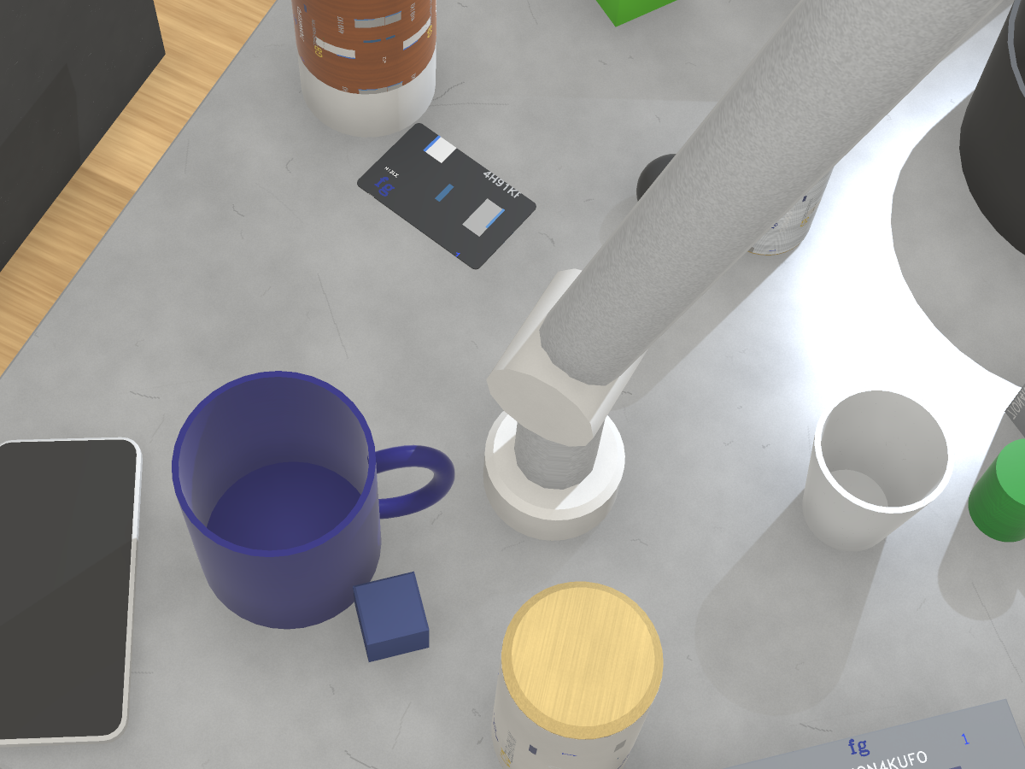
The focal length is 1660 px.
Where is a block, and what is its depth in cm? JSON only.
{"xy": [391, 616], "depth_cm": 76.8}
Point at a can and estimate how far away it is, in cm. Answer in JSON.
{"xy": [575, 679], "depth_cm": 66.4}
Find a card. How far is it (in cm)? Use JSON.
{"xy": [447, 196], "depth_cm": 90.5}
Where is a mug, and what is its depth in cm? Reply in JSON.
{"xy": [289, 494], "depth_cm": 82.0}
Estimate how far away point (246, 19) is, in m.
1.708
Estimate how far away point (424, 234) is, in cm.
89.4
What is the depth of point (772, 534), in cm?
82.7
